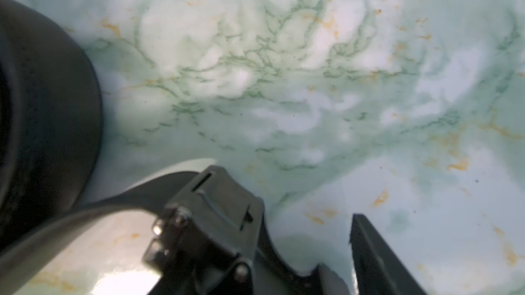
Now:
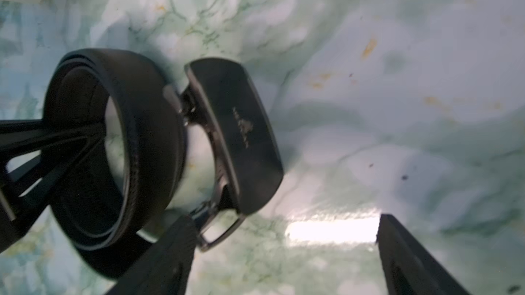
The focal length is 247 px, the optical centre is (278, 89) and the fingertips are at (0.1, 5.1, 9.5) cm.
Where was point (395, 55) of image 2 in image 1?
[402, 215]
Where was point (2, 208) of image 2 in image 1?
out of view
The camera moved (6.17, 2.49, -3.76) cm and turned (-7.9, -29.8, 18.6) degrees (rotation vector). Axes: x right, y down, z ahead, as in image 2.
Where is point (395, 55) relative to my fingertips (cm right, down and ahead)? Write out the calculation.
Same point in image 1: (402, 215)
Lens distortion: small
Corrected for the turn = (402, 215) rotated by (7.9, 29.8, -18.6) degrees = (690, 142)
Parallax in x = 690 - 395 = 295 px
Pixels from centre = 690 - 278 = 412 px
Depth = (focal length * move right - pixels from centre * move ahead) / parallax = (247 * 6.17 - 412 * (-3.76)) / 295 = (1523.99 - (-1549.12)) / 295 = 3073.11 / 295 = 10.4 cm
Right of the camera = (x - centre x) * depth / focal length = (395 - 278) * 10.4 / 247 = 4.9 cm
Down from the camera = (y - centre y) * depth / focal length = (55 - 89) * 10.4 / 247 = -1.4 cm
From the fingertips = (right, down, depth) - fingertips = (4.9, -1.4, 10.4) - (0.1, 5.1, 9.5) = (4.8, -6.5, 0.9) cm
Between the fingers? no
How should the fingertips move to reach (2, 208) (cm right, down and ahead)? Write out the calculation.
Same point in image 1: out of view, so can't triangulate
Depth: about 15.4 cm
Right of the camera: about -17.3 cm
Down from the camera: about 6.9 cm
From the fingertips = (right, down, depth) - fingertips = (-17.3, 6.9, 15.4) - (0.1, 5.1, 9.5) = (-17.4, 1.8, 5.9) cm
Between the fingers? no
